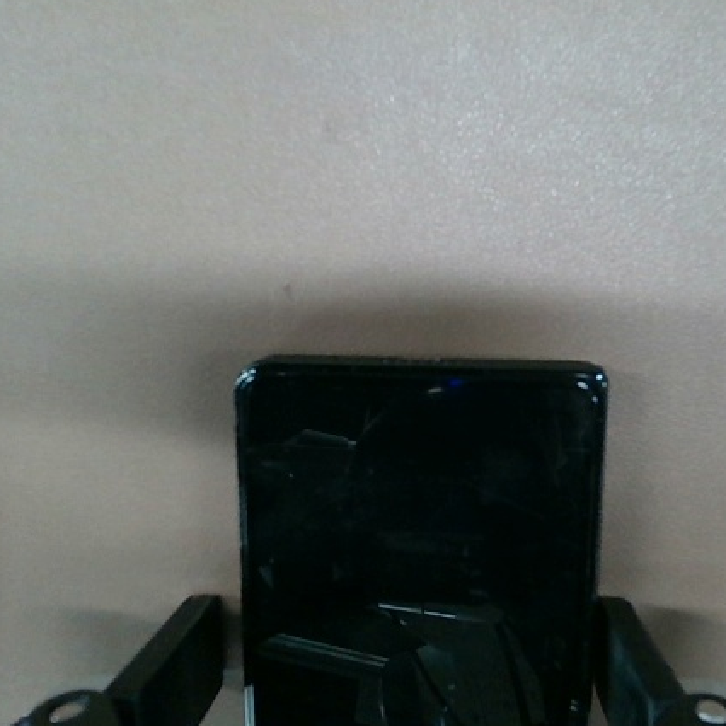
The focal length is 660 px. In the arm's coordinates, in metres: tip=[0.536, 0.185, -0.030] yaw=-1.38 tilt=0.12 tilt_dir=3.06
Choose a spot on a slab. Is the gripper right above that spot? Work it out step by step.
Slab: at (420, 496)
Spot straight below the gripper: (408, 616)
Error right in the image: about 0.006 m
Error up in the image: about 0.045 m
Image right, in the arm's axes = (cos(yaw), sin(yaw)) = (cos(-1.38), sin(-1.38)) = (0.190, -0.982)
Image up, in the arm's axes = (-sin(yaw), cos(yaw)) = (0.982, 0.190)
Move = error right * image right + error up * image up = 0.006 * (0.190, -0.982) + 0.045 * (0.982, 0.190) = (0.045, 0.003) m
Target = tip + move = (0.536, 0.185) + (0.045, 0.003) = (0.581, 0.188) m
Distance to move = sqrt(0.045^2 + 0.003^2) = 0.045 m
Lined up (within 0.02 m)? 0.045 >= 0.02, so no
